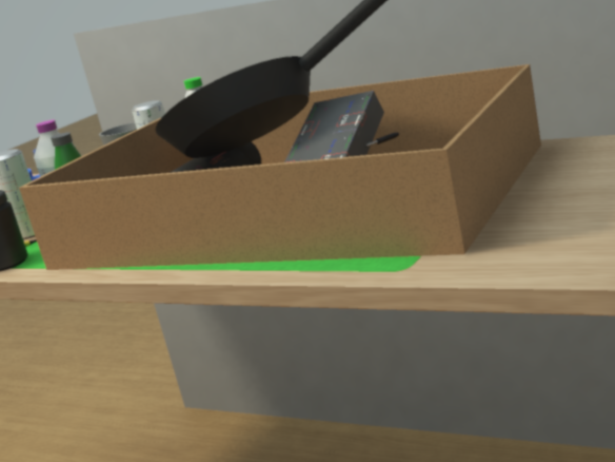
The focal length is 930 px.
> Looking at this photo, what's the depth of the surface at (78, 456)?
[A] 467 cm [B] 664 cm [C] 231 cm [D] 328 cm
[C]
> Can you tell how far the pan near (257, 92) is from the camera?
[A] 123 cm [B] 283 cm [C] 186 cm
[A]
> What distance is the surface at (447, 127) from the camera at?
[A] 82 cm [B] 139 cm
[B]
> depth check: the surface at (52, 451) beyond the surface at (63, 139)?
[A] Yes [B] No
[A]
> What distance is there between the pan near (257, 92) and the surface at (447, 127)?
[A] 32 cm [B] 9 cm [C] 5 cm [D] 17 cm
[A]
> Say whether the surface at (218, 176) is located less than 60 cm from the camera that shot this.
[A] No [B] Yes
[A]
